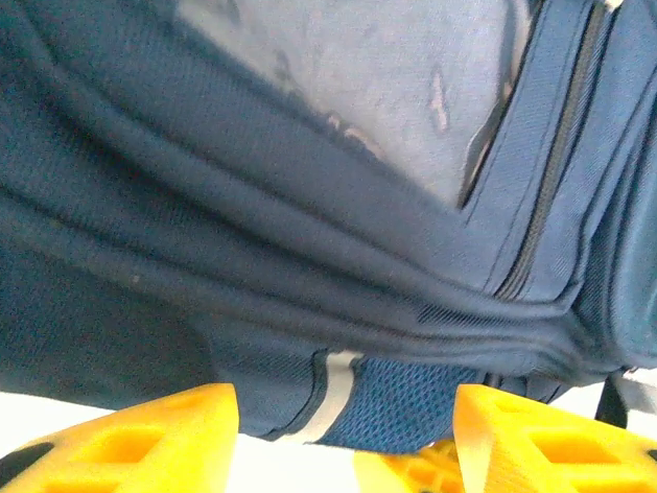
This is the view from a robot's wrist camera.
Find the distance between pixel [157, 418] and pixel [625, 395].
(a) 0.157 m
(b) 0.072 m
a
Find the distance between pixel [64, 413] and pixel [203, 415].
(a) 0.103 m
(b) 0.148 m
a
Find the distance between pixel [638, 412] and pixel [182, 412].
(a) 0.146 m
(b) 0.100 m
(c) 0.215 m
a
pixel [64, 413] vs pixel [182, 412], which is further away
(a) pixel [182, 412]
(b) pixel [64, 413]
b
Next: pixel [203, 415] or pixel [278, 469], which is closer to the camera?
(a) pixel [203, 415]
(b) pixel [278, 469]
a
